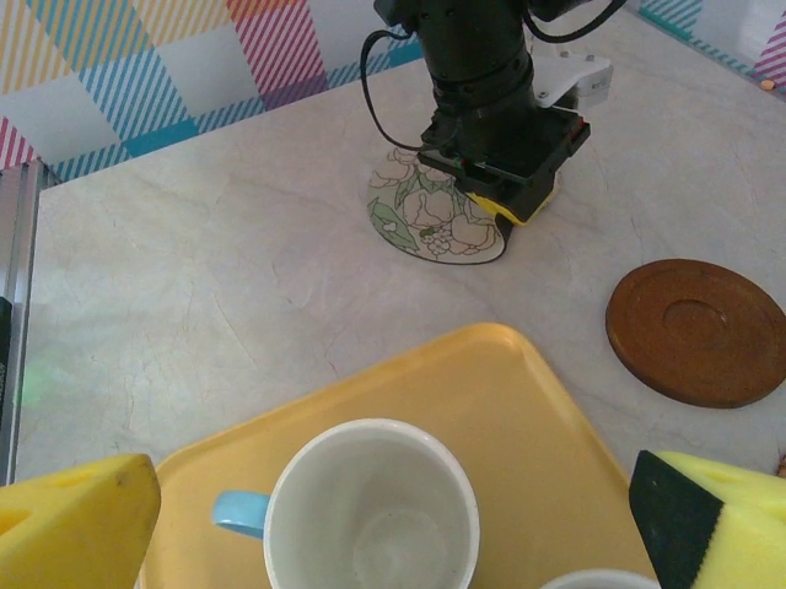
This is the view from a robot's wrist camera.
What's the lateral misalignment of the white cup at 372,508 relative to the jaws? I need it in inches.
0.4 in to the left.
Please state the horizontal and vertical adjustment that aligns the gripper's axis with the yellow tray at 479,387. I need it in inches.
2.3 in to the right, 4.8 in down.
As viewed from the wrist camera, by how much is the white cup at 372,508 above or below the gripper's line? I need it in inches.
6.0 in down.
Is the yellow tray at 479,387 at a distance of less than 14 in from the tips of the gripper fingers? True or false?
True.
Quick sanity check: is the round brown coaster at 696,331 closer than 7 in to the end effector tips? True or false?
False.
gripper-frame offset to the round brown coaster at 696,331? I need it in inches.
7.9 in to the right, 3.5 in down, 8.1 in forward.
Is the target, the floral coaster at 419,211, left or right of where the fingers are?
Right.
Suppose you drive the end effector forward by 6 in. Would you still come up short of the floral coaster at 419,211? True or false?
True.
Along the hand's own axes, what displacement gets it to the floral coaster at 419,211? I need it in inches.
1.0 in to the right, 1.9 in down, 13.5 in forward.
